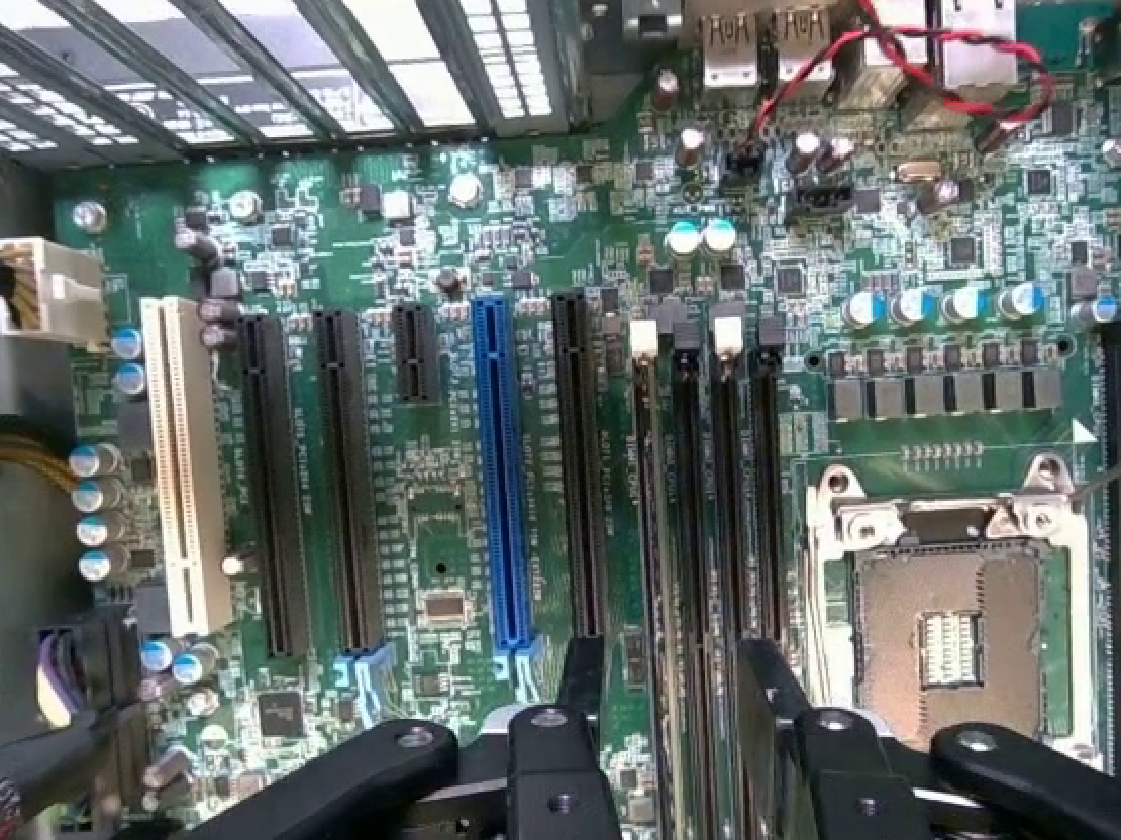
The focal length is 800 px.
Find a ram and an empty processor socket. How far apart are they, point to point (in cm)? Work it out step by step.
Ram: pixel (657, 564), depth ≈ 21.1 cm
Empty processor socket: pixel (956, 620), depth ≈ 21.2 cm
Gap across the image ≈ 8.2 cm
Depth gap = 21.2 − 21.1 = 0.1 cm
Distance = √(gap across the image² + depth gap²) = √(8.2² + 0.1²) = 8.2 cm
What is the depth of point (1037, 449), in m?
0.21
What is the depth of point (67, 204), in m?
0.21
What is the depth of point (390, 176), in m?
0.21
